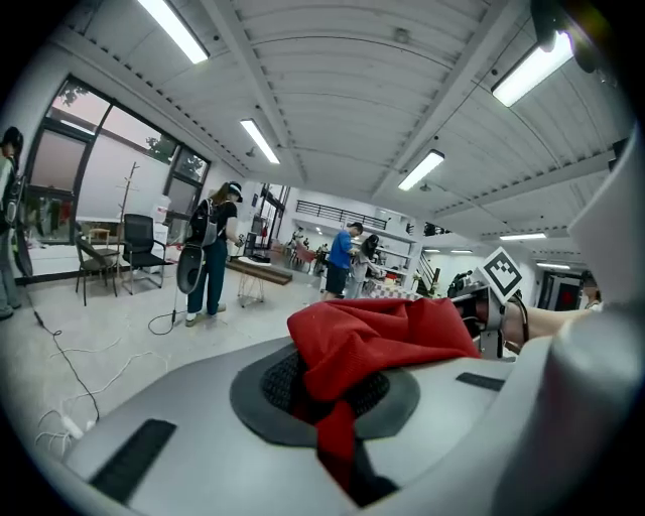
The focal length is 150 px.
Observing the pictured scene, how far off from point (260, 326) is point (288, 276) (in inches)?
88.67

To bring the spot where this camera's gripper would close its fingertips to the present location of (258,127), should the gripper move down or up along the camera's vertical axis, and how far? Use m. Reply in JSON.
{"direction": "up", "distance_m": 1.887}

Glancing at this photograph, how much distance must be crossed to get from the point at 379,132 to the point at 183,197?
396.3 cm

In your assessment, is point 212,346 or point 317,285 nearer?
point 212,346

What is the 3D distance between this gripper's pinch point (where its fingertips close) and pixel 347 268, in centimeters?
213.8

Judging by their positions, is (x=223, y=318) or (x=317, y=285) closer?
(x=223, y=318)

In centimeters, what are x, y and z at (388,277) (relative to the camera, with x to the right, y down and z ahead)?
(114.4, 30.6, 233.1)

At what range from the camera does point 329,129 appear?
186.6cm

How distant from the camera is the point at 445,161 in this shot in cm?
167.5

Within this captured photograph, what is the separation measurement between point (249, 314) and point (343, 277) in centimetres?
140.3

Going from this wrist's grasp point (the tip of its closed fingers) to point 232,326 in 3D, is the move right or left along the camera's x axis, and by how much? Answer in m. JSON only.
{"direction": "left", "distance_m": 0.969}

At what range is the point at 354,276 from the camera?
7.943 feet

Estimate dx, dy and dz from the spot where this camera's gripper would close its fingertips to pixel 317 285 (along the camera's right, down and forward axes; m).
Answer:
(-0.019, 0.680, 3.985)

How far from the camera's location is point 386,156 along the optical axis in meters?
2.138

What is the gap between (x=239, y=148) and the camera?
9.132 feet

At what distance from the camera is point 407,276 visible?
361.1 centimetres

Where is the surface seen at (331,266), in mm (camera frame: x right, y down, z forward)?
(189, 114, 2243)

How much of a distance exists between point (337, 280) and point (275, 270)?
2385 mm

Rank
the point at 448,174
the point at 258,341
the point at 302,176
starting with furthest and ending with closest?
1. the point at 302,176
2. the point at 448,174
3. the point at 258,341

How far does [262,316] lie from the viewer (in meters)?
1.889

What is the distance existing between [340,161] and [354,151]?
1.561 ft

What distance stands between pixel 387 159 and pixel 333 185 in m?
1.853

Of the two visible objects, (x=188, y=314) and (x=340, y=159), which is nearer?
(x=188, y=314)

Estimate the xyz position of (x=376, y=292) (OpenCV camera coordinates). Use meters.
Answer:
(0.861, 0.503, 2.139)

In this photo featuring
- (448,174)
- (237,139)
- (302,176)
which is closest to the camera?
(448,174)

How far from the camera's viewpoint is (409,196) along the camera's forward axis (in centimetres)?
321.9

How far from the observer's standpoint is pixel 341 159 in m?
2.617
